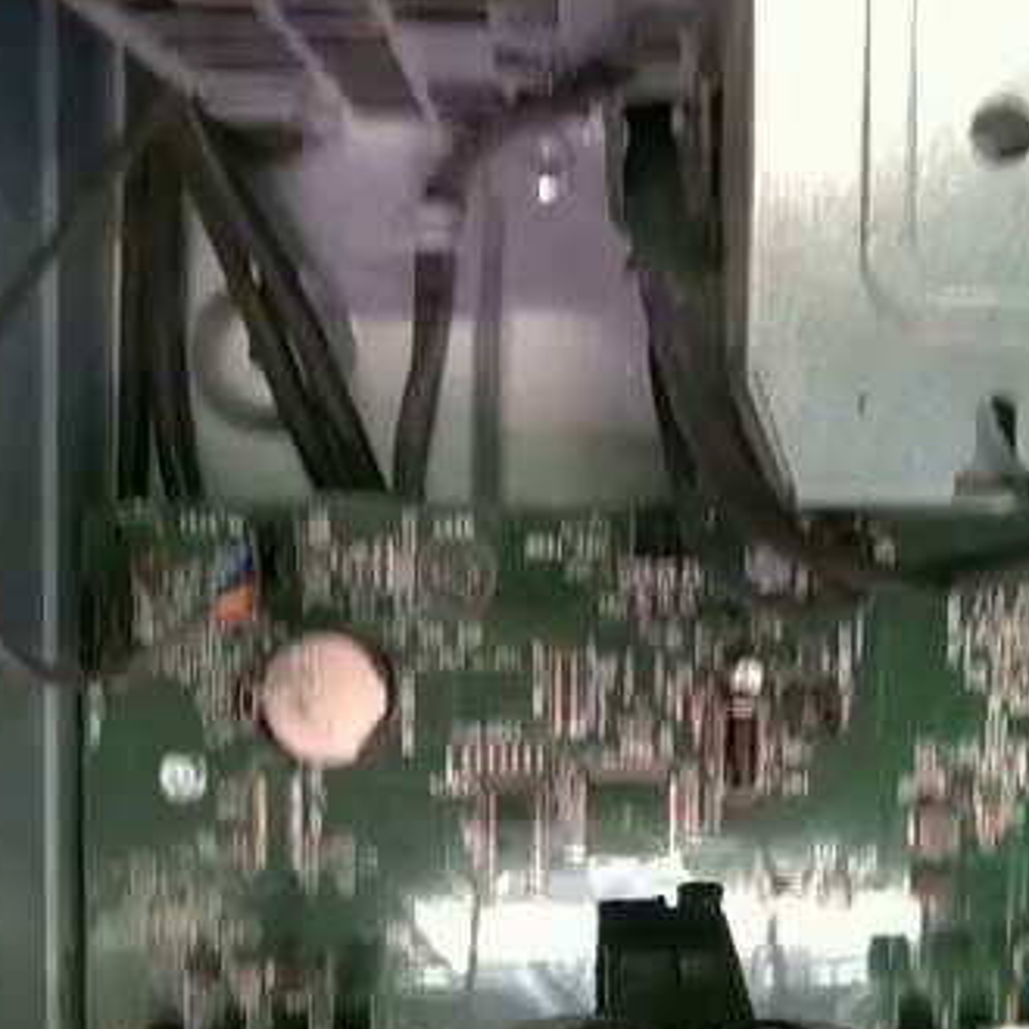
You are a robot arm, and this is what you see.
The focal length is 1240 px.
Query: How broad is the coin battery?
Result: Approx. 20 mm
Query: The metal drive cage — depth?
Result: Approx. 118 mm
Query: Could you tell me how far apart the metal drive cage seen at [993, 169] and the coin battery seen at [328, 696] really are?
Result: Approx. 129 mm
